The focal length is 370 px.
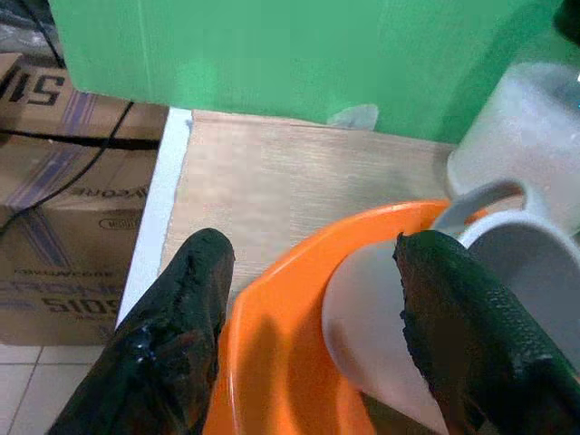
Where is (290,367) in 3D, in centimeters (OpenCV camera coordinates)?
(0.1, 6.6, 16.0)

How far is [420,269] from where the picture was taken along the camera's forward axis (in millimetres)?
86

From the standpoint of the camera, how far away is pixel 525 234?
136 millimetres

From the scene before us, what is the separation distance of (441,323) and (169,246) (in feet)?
0.626

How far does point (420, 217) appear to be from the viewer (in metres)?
0.197

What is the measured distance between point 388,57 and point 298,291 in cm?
20.3

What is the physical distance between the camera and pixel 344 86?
0.971ft

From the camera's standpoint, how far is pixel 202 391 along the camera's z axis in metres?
0.069

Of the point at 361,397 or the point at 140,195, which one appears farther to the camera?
the point at 140,195

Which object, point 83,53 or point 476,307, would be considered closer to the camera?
point 476,307

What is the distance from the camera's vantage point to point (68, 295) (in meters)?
0.623

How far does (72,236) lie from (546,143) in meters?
0.538

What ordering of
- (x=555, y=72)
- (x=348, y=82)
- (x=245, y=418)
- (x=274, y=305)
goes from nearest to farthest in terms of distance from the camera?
1. (x=245, y=418)
2. (x=274, y=305)
3. (x=555, y=72)
4. (x=348, y=82)

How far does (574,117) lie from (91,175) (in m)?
0.528

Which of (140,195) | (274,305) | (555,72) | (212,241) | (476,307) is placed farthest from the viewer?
(140,195)

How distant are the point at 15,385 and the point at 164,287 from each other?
929mm

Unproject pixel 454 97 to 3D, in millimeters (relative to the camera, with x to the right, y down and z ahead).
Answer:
(135, -98, 296)

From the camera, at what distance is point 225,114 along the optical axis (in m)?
0.314

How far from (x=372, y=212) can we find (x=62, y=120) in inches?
22.33

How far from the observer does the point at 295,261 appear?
0.169 meters

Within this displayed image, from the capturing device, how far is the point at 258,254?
23.4 centimetres

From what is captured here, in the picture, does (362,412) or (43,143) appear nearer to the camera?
(362,412)

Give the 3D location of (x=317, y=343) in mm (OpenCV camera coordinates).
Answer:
(14, 61, 174)
